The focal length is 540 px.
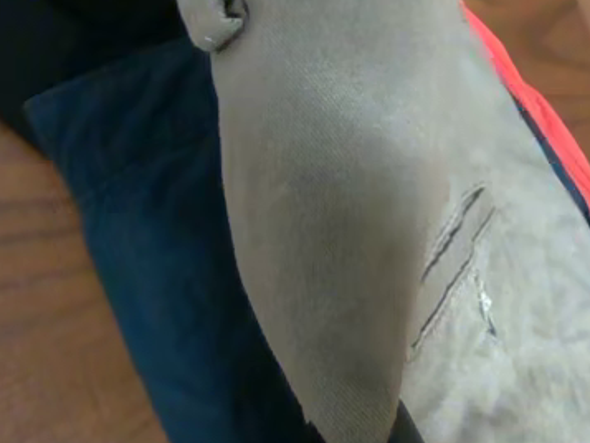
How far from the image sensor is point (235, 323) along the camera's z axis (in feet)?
0.684

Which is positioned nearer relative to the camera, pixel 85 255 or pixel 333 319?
pixel 333 319

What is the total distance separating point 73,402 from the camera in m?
0.211

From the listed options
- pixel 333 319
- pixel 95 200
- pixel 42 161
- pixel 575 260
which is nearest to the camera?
pixel 333 319

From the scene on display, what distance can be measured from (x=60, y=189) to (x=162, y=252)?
0.057m

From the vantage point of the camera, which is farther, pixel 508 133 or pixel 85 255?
pixel 508 133

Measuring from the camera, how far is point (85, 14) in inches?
8.99

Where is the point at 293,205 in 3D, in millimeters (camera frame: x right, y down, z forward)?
(0, -3, 103)

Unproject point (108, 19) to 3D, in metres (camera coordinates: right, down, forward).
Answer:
(-0.074, -0.081, 0.230)

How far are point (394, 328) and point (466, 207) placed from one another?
0.165 meters

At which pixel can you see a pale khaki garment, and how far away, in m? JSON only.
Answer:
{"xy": [364, 200], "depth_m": 0.103}

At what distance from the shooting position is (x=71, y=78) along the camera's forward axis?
22.0cm

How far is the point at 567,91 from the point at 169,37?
25.6cm

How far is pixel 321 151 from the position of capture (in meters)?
0.104

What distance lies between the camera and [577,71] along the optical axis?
0.350 metres

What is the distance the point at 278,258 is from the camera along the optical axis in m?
0.101

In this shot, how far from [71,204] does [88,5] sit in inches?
3.14

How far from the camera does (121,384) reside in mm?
218
